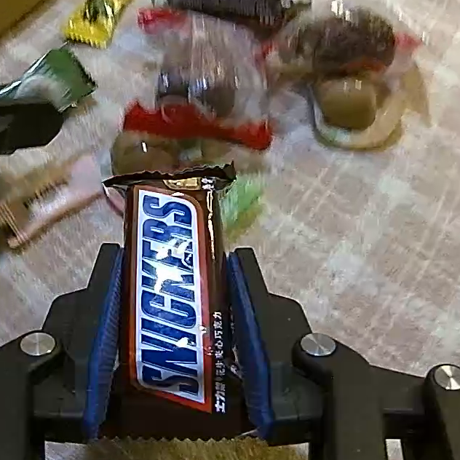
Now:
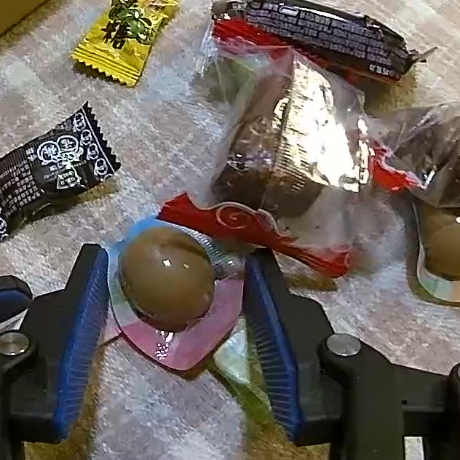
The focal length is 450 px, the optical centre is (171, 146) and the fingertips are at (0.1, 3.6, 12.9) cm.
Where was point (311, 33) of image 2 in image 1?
[215, 1]
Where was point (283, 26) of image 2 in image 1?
out of view
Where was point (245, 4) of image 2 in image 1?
out of view
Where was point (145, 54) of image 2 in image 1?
[112, 26]
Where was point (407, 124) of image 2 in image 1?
[290, 34]
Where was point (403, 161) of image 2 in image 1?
[290, 57]
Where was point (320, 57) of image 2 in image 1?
[226, 16]
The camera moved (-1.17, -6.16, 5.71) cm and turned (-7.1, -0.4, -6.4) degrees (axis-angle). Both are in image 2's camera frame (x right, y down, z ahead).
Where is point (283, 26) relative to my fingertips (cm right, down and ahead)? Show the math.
Match in image 1: out of view, so can't triangulate
Depth by eye ~ 14.4 cm
Right of the camera ~ 3.7 cm
Down from the camera ~ -4.0 cm
From the fingertips = (right, down, depth) - fingertips = (3.7, -4.0, 14.4) - (0.1, 3.6, 12.9) = (3.6, -7.6, 1.5) cm
Between the fingers? no
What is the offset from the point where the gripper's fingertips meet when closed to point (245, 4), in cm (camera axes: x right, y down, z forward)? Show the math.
Match in image 1: out of view, so can't triangulate
Depth by eye ~ 14.8 cm
Right of the camera ~ 2.5 cm
Down from the camera ~ -4.9 cm
From the fingertips = (right, down, depth) - fingertips = (2.5, -4.9, 14.8) - (0.1, 3.6, 12.9) = (2.4, -8.5, 1.9) cm
Between the fingers? no
